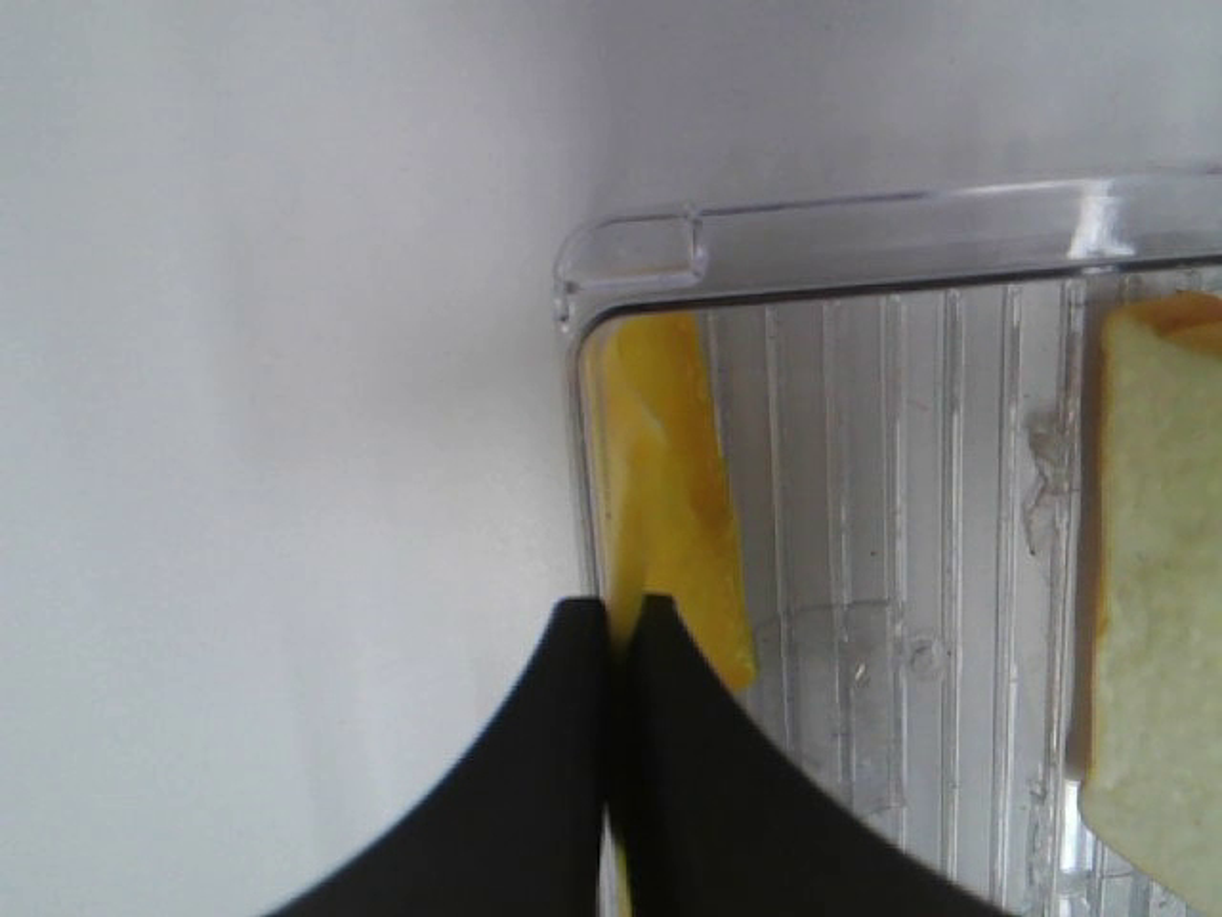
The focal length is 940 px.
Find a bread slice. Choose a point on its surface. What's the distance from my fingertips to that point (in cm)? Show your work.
Where the fingertips would meet: pixel (606, 664), depth ~ 12.1 cm
Bread slice: pixel (1152, 793), depth ~ 18.0 cm
Ahead = object depth - fingertip depth = 18.0 - 12.1 = 5.9 cm
Right of the fingertips ~ 10.3 cm
Down from the fingertips ~ 4.0 cm
Straight-line distance = sqrt(ahead**2 + right**2 + down**2) = sqrt(5.9**2 + 10.3**2 + 4.0**2) = 12.5 cm
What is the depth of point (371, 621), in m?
0.196
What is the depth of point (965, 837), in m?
0.210
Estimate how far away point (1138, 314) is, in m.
0.172
